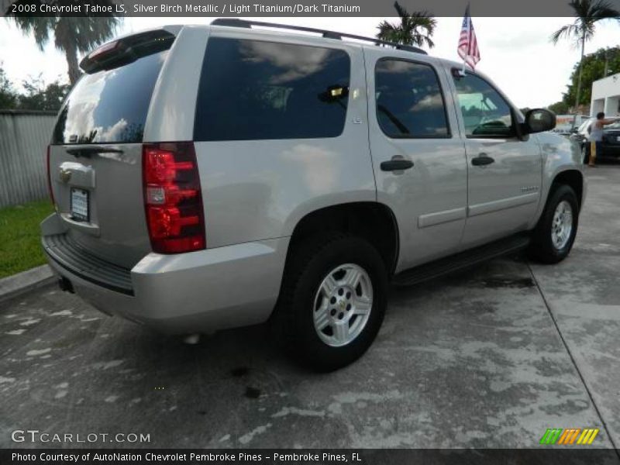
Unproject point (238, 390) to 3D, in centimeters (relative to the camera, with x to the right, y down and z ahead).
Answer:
(-39, 87, 259)

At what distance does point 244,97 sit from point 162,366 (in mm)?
1687

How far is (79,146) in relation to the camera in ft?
8.29

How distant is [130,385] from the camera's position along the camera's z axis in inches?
105

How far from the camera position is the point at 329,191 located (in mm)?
2502

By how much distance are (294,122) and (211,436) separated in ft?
5.22

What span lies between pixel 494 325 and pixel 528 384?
0.78 meters

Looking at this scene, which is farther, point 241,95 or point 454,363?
point 454,363

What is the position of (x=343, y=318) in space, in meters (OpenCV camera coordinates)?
(0.20, 0.51, 2.79)

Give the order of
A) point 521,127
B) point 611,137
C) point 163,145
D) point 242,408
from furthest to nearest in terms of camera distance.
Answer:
point 611,137, point 521,127, point 242,408, point 163,145

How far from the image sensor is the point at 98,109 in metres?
2.56

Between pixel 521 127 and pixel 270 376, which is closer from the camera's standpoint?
pixel 270 376

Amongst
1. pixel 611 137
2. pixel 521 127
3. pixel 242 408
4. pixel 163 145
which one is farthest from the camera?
pixel 611 137

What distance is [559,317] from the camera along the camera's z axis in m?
3.41

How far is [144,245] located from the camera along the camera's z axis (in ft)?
7.16

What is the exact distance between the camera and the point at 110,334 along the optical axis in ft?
11.0

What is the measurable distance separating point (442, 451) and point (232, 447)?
0.94 meters

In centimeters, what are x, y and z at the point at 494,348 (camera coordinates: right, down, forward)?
(116, 73, 297)

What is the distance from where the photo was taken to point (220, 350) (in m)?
3.04

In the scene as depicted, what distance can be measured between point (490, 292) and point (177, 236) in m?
2.87

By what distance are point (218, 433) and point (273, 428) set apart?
0.26 m

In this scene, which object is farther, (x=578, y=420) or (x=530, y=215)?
(x=530, y=215)

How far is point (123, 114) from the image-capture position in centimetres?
230
